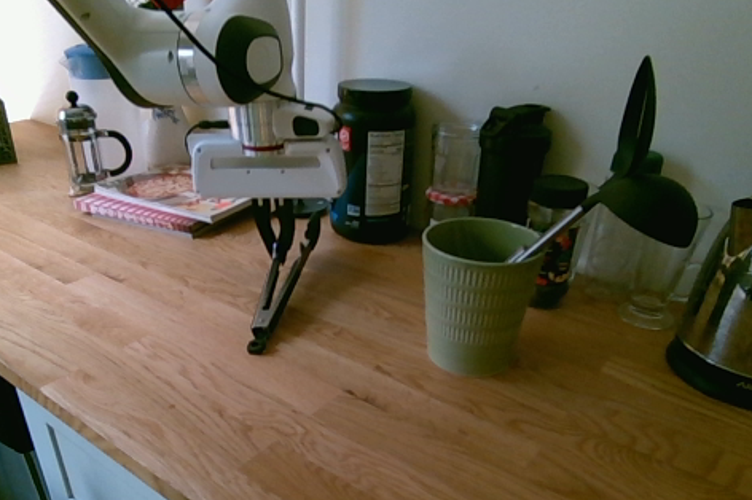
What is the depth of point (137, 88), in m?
0.673
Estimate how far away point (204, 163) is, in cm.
79.9
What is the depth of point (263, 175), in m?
0.796
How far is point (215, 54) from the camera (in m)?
0.617
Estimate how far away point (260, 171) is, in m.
0.794
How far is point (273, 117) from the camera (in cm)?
73.6
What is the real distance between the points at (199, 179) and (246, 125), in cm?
10.8
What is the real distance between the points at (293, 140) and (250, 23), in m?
0.147
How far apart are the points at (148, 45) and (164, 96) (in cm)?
5.1
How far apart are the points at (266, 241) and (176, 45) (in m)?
0.282
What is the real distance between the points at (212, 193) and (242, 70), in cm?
21.4
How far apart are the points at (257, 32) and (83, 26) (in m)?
0.167
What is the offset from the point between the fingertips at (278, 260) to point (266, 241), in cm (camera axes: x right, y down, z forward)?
-1.3, -2.3, -2.5
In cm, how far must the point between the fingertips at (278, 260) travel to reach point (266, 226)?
5.5
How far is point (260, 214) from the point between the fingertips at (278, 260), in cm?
7.4
